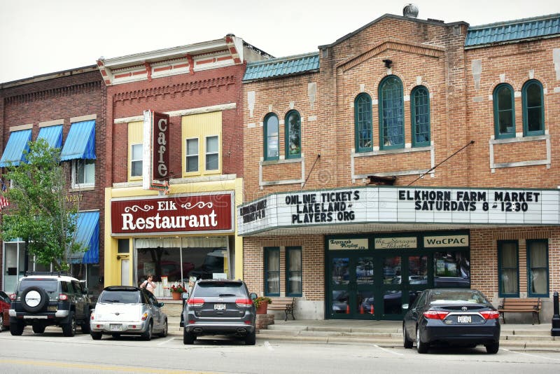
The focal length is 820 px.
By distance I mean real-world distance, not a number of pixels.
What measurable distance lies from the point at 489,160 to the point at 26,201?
695 inches

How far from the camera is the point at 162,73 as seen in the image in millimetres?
32969

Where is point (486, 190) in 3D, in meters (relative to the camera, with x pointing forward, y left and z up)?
(23.67, -5.93, -0.09)

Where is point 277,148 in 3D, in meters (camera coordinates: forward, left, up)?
(29.98, 0.09, 1.39)

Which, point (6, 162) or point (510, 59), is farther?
point (6, 162)

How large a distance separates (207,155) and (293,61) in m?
5.01

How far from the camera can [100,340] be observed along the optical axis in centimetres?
2289

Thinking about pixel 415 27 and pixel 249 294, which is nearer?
pixel 249 294

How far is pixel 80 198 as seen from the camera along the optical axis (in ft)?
113

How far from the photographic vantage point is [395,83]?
27.5 meters

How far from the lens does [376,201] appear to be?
23.4 metres

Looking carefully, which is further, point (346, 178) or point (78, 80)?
point (78, 80)

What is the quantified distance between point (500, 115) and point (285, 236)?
8657 mm

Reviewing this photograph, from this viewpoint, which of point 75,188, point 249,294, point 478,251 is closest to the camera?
point 249,294

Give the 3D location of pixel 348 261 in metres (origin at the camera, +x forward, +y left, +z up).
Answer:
(28.27, -2.37, -2.56)

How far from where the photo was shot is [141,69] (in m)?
33.5

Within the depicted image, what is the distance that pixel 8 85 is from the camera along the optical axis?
37562 millimetres

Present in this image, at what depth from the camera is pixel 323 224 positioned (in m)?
24.5

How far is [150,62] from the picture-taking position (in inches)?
1304

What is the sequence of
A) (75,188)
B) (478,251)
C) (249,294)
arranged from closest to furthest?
1. (249,294)
2. (478,251)
3. (75,188)

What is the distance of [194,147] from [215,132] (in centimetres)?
116

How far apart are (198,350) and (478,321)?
21.5ft

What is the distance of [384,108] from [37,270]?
700 inches
